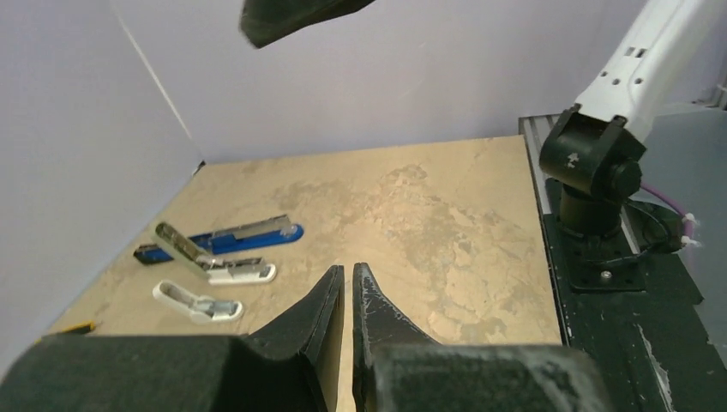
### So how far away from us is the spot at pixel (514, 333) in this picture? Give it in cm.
About 37.7 cm.

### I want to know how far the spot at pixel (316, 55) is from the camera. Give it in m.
About 0.668 m.

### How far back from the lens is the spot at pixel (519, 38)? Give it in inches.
About 23.1 in.

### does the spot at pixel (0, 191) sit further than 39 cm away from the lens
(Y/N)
Y.

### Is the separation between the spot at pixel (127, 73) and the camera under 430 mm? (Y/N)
N.

